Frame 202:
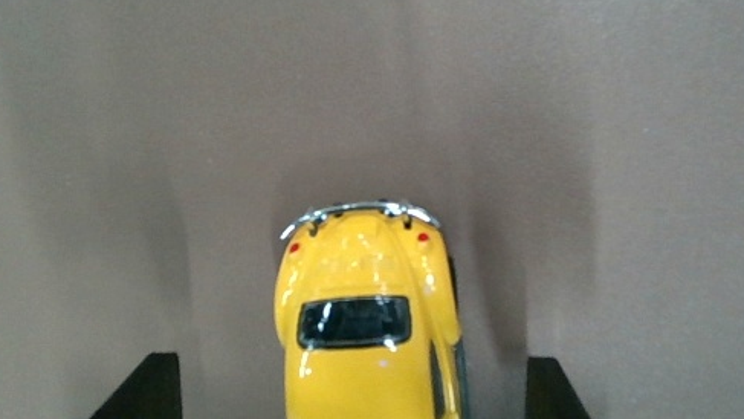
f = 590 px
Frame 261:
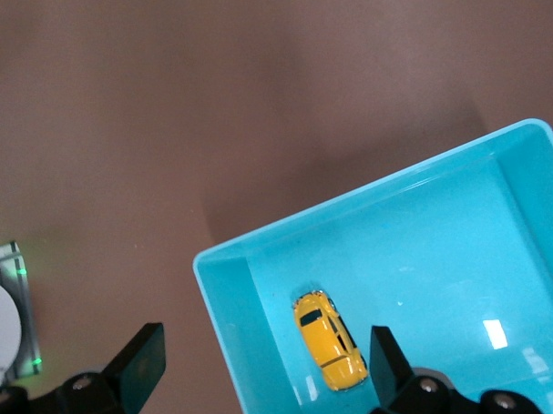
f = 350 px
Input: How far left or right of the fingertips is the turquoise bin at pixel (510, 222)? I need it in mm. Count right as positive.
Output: +230
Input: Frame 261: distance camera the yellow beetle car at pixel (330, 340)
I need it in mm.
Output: 359
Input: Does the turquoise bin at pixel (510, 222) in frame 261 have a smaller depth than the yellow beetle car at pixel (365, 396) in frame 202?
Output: nope
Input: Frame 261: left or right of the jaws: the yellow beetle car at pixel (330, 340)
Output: right
